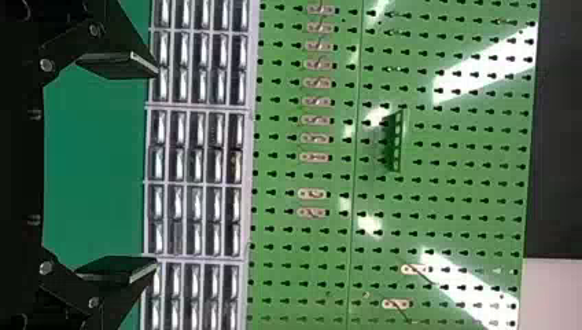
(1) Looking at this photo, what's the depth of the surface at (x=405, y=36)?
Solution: Around 80.9cm
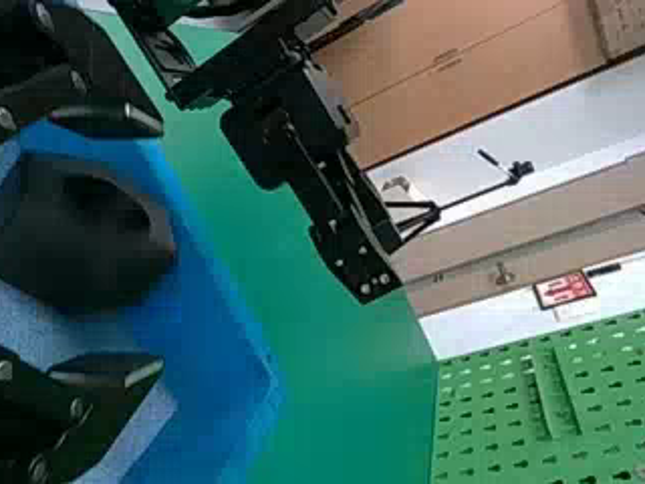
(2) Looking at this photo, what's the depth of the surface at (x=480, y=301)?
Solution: Around 155.0cm
